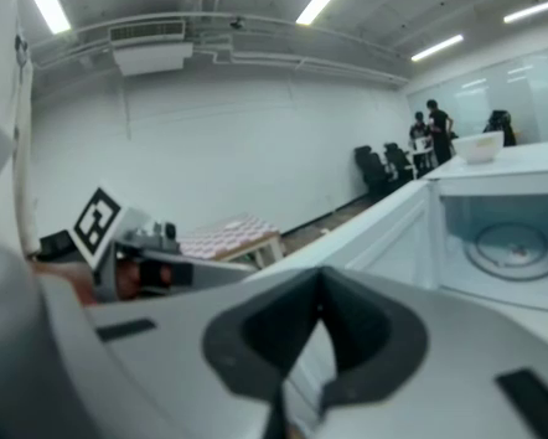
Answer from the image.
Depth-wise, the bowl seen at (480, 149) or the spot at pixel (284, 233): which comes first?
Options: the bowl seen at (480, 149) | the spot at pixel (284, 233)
the bowl seen at (480, 149)
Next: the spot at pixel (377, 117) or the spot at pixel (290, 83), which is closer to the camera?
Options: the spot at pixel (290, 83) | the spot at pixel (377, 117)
the spot at pixel (290, 83)
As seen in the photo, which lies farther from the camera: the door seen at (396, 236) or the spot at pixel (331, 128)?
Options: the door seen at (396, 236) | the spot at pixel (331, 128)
the spot at pixel (331, 128)
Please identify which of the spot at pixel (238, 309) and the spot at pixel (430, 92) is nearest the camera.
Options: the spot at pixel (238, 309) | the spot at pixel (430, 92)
the spot at pixel (238, 309)
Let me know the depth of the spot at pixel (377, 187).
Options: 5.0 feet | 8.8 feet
8.8 feet
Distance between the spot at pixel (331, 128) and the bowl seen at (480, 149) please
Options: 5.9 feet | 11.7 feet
11.7 feet
